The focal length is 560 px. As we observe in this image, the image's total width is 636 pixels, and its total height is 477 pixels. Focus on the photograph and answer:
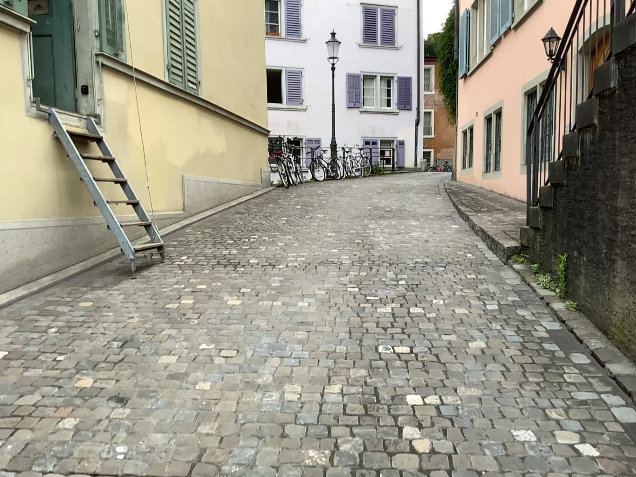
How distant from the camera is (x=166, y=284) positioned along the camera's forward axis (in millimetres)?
4664

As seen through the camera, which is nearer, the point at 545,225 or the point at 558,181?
the point at 558,181

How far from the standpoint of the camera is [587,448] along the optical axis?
2.35 metres

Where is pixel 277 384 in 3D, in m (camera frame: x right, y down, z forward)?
(-0.21, 0.75, 2.90)

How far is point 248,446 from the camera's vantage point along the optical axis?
2.36 meters

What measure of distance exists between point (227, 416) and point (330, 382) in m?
0.60

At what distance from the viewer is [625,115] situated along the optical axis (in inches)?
124

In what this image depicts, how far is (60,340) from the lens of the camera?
11.4 ft

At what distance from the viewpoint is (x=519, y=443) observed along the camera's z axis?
2.39 m

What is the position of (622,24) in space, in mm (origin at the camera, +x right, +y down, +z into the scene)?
(1687, -1185, 3121)

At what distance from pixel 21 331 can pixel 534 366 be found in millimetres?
3168

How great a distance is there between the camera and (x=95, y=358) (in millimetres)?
3189

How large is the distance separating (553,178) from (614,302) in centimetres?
132

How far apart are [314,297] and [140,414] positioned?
1910 millimetres

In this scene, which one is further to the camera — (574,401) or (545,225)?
(545,225)

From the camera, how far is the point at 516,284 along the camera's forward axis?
4.66 m

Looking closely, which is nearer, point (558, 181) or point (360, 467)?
point (360, 467)

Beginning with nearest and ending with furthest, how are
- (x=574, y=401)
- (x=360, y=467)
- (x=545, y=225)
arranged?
(x=360, y=467) < (x=574, y=401) < (x=545, y=225)

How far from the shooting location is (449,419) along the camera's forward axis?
8.44 ft

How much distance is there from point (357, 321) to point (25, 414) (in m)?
2.01

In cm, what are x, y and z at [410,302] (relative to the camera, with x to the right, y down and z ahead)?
(68, 48, 416)

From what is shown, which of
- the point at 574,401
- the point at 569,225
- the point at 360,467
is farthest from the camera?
the point at 569,225

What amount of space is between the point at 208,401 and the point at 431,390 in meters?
1.11
